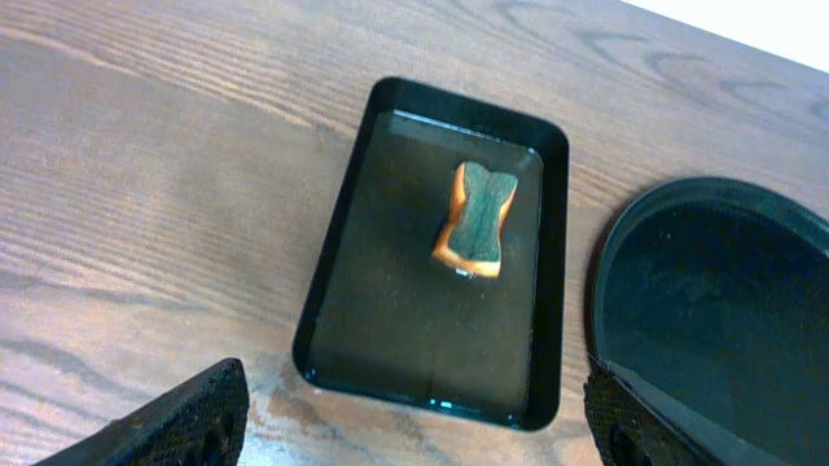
Between the tray at pixel (424, 337) and the sponge at pixel (468, 247), how far is it (meters)? Return JSON. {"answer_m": 0.078}
Looking at the picture, what's the actual width of the tray at pixel (424, 337) (meters)? Return JSON. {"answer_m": 0.194}
Estimate how far from the lens the tray at pixel (424, 337) is. Report lengths in meters. Return JSON. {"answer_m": 0.328}
